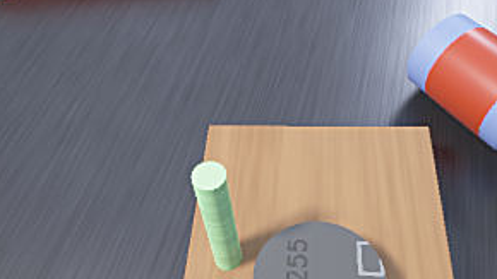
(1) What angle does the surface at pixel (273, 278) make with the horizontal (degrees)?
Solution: 0°
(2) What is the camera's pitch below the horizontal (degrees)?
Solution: 50°
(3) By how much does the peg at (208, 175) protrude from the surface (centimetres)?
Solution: 6 cm
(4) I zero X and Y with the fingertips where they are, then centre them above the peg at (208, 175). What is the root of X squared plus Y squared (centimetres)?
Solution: 9 cm
